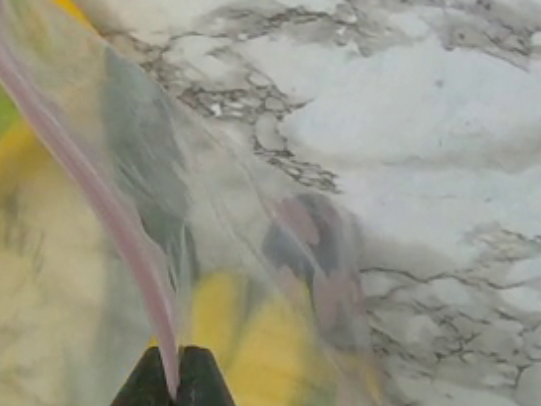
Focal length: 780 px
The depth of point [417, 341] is 0.426 meters.
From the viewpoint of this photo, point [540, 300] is 0.417 meters away.
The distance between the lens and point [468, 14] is 0.455 meters.
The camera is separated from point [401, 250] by 0.438 meters.
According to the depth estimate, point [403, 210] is 0.442 meters from the camera.
